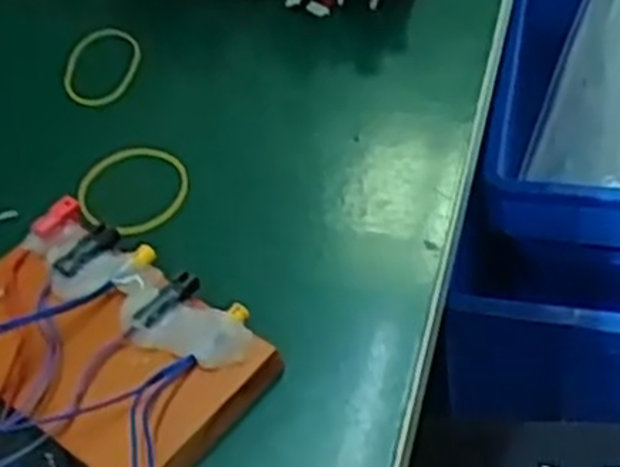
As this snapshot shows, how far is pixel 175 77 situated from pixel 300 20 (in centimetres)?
7.1

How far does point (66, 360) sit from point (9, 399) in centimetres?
2.4

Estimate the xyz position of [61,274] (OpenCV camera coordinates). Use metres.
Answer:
(-0.093, 0.015, 0.385)

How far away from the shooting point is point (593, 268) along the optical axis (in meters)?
0.771

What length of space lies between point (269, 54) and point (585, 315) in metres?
0.333

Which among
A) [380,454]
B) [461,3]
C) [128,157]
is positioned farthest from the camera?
[461,3]

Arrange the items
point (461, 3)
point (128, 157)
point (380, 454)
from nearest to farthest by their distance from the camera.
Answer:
point (380, 454)
point (128, 157)
point (461, 3)

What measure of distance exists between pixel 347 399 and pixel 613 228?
0.451 metres

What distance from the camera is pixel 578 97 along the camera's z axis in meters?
0.821

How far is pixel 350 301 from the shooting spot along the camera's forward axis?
0.378 metres

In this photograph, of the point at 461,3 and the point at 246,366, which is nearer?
the point at 246,366

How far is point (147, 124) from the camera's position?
0.457 m

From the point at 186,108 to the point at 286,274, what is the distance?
0.119 meters

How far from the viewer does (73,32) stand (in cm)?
52.1

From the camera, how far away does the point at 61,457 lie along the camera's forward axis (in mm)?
338

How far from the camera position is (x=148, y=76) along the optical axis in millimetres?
492

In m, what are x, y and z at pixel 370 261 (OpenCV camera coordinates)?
(0.023, 0.011, 0.389)

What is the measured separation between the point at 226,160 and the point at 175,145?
0.025m

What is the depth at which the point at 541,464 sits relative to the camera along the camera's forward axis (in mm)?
435

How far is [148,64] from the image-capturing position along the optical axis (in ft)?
1.638

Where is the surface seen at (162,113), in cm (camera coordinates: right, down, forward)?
(-6.7, -5.5, 46.3)

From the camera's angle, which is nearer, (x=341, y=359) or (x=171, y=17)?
(x=341, y=359)

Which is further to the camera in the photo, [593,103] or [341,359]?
[593,103]
